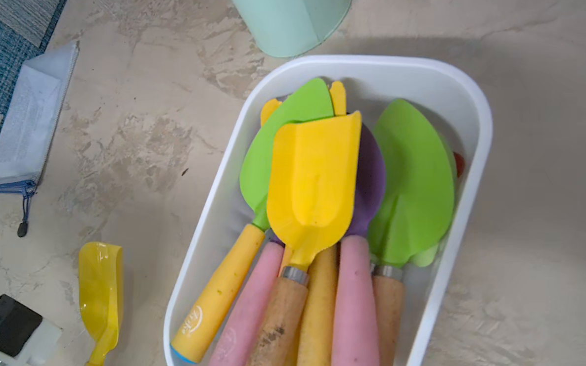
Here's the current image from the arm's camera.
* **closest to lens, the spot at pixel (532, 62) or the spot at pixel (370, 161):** spot at pixel (370, 161)
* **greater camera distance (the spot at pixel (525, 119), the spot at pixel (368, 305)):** spot at pixel (525, 119)
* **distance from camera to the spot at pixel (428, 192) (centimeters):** 23.5
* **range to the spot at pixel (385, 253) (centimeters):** 22.9
